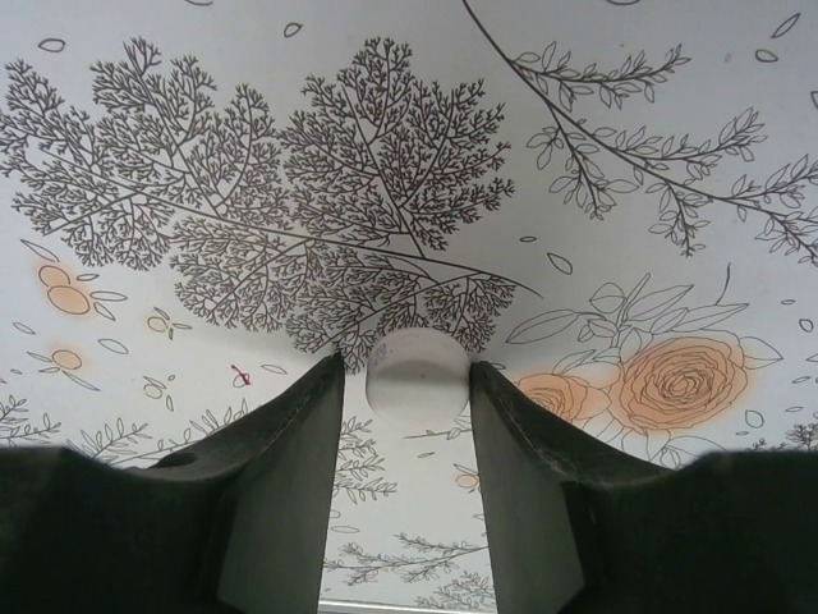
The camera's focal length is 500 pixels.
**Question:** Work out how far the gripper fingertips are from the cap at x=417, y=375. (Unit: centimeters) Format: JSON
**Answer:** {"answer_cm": 1.0}

